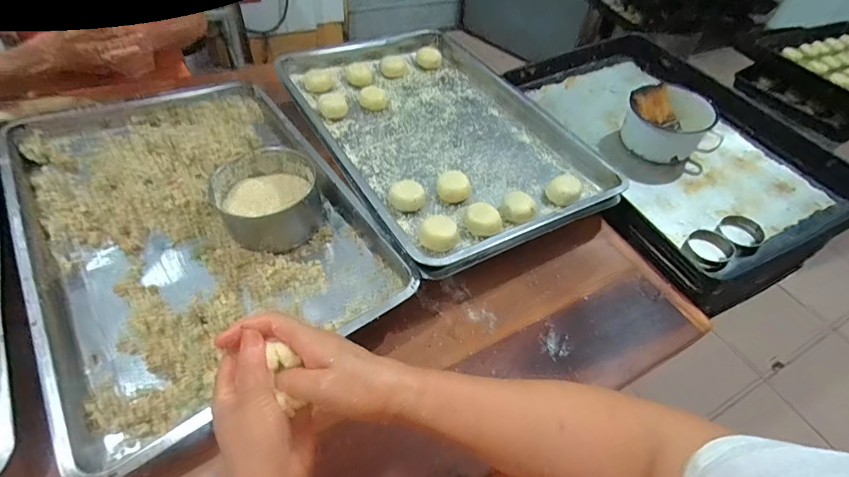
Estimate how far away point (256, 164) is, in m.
0.568
